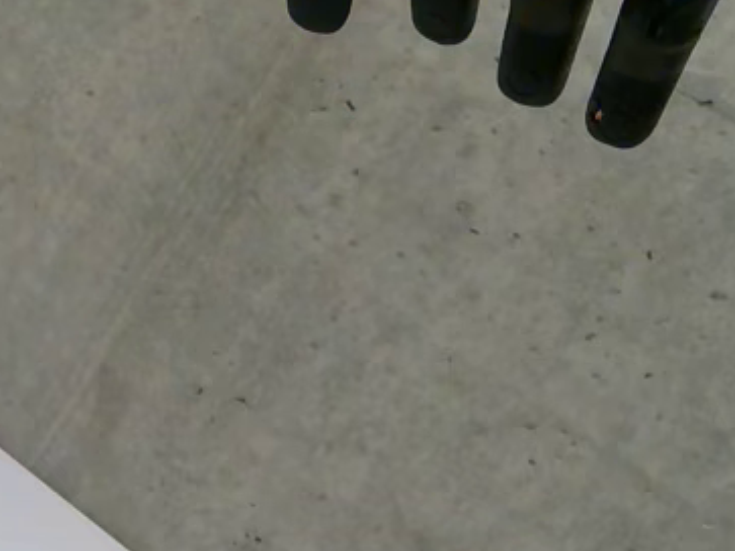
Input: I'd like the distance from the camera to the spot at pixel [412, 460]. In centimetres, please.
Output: 64.5 cm
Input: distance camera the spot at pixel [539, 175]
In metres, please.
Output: 0.649 m
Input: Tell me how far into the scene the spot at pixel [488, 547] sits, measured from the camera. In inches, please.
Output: 24.9 in
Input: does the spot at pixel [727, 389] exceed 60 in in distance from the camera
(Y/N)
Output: N
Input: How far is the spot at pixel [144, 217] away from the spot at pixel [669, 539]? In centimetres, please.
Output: 49.8 cm
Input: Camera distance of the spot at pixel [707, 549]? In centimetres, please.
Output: 61.0 cm
